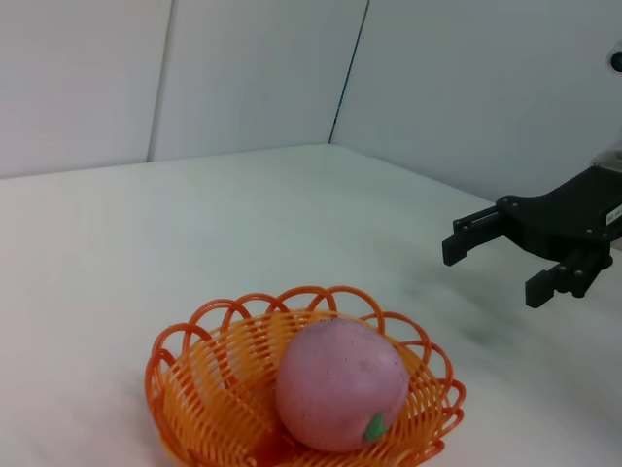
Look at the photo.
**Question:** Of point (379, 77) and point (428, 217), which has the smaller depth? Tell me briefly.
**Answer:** Point (428, 217), it seems.

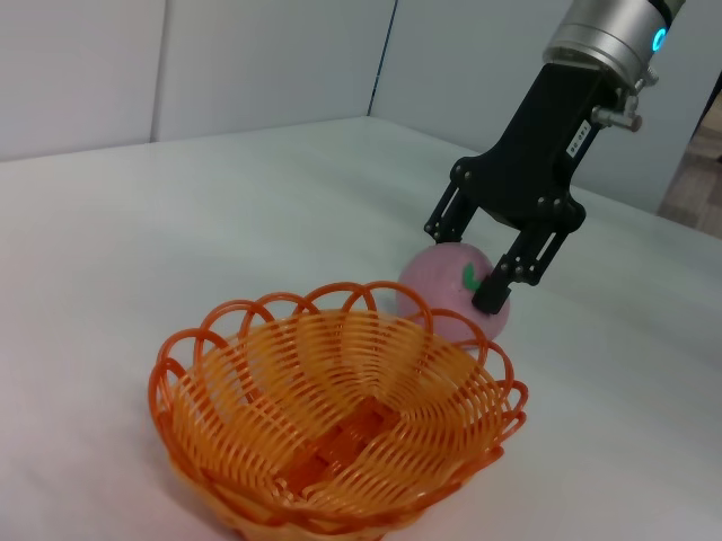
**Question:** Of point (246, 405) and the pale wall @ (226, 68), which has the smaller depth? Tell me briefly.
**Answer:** Point (246, 405), it seems.

